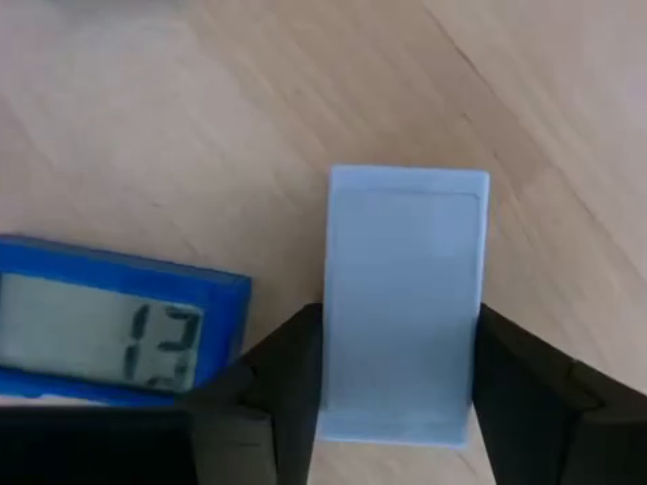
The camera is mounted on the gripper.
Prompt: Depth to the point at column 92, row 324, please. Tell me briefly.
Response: About 97 millimetres from the camera.

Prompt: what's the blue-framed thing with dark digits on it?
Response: a small digital clock or timer

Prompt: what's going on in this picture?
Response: a dark two-fingered gripper is around a pale, light blue rectangular object on a wooden surface, with a blue-framed digital display off to the left.

